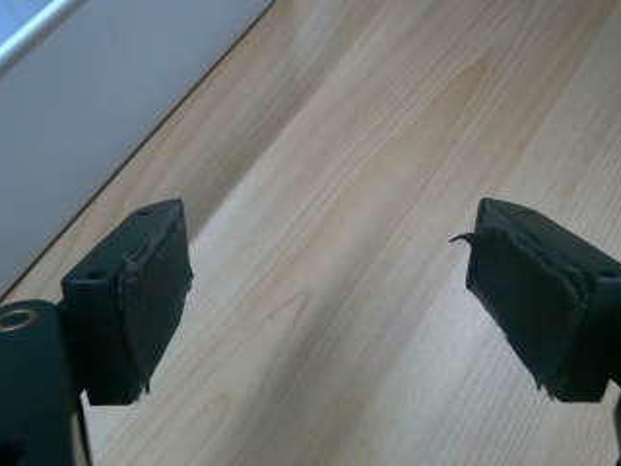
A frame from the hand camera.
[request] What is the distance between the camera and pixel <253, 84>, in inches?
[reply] It's 7.7 in away.
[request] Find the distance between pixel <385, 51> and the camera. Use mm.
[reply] Estimated at 207 mm.
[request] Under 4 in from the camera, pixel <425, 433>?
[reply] Nope.
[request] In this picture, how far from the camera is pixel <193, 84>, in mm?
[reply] It's about 186 mm away.
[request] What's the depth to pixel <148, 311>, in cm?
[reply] Somewhere near 8.0 cm.
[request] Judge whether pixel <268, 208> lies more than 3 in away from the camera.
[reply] Yep.
